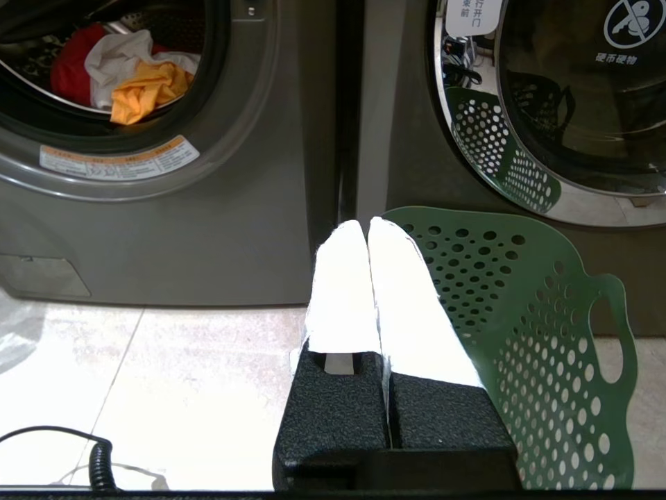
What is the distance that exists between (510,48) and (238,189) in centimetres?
39.2

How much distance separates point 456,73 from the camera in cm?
48.3

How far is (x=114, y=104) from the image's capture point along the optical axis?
677mm

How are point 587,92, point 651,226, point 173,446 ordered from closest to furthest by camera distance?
1. point 587,92
2. point 651,226
3. point 173,446

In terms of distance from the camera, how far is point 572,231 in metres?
0.631

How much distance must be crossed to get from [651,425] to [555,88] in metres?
0.587

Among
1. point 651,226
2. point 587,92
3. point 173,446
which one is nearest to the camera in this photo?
point 587,92

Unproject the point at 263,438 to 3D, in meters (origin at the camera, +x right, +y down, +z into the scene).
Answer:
(-0.109, 0.297, 0.708)

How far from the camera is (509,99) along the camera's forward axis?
499 mm

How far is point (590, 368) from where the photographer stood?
49.5cm

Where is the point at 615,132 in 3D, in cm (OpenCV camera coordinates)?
(33.1, -13.7, 52.6)

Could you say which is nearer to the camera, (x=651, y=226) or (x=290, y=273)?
(x=651, y=226)

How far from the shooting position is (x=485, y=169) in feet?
1.856

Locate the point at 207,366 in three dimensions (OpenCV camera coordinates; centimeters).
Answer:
(-22.2, 20.5, 79.3)

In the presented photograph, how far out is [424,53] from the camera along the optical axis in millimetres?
478

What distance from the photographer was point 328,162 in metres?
0.642

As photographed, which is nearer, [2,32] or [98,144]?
[98,144]

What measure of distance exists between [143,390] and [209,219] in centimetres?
32.3

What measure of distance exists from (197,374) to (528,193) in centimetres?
60.3

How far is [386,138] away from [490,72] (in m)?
0.145

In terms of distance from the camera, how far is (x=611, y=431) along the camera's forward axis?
435mm

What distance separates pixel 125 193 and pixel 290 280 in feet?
1.005

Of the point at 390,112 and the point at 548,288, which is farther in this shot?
the point at 548,288
